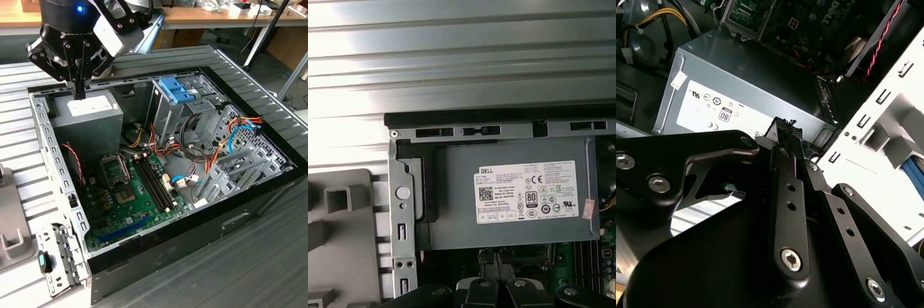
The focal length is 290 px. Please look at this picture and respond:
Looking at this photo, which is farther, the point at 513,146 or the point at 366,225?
the point at 366,225

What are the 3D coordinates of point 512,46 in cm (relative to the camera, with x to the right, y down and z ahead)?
(6.7, -14.0, 37.5)

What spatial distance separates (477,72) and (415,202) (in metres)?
0.229

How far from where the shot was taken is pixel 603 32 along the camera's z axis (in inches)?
14.68

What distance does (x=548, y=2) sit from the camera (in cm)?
37.6

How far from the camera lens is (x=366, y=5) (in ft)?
1.251

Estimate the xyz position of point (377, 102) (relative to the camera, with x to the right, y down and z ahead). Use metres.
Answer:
(-0.108, -0.066, 0.376)

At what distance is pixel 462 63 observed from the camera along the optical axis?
37.5 centimetres

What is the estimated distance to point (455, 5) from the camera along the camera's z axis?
1.242ft

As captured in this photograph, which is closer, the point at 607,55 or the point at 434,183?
the point at 434,183

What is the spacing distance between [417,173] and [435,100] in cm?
19.1

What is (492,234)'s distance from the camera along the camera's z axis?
21.2 cm

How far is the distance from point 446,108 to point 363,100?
4.22 inches

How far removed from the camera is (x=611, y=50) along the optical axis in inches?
14.63

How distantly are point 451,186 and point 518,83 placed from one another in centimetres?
21.2

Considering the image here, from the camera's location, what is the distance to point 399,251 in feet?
0.650

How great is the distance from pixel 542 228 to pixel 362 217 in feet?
0.796

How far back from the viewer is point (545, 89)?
371 mm

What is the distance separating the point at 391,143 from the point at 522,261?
0.748 feet

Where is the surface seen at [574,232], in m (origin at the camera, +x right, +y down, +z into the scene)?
(0.084, 0.059, 0.211)

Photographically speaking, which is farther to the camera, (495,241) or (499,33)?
(499,33)
